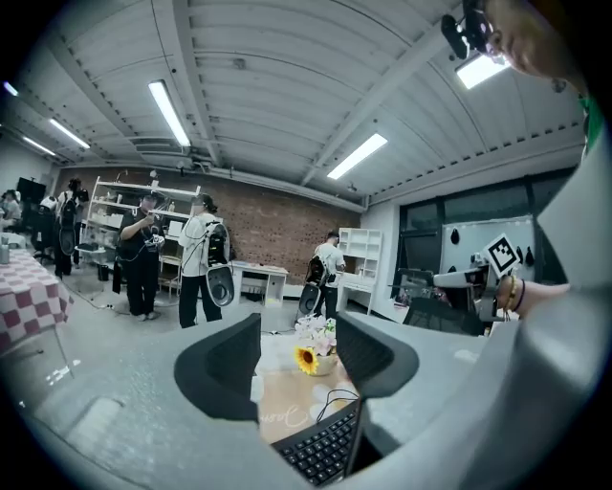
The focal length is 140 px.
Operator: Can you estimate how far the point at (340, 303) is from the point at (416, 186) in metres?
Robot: 2.98 metres
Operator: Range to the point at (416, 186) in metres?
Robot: 2.32 metres
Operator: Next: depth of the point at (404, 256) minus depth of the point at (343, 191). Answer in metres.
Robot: -0.76 metres
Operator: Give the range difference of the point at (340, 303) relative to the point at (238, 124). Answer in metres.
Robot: 1.32 metres
